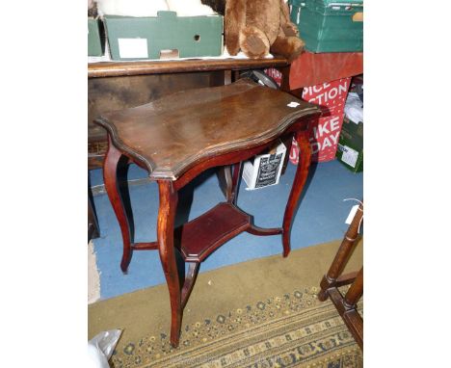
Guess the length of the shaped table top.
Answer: 63 cm.
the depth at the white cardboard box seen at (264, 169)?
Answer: 204 cm.
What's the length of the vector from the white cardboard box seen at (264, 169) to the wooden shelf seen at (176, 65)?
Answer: 76 cm.
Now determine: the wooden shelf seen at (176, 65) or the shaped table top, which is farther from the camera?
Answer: The wooden shelf.
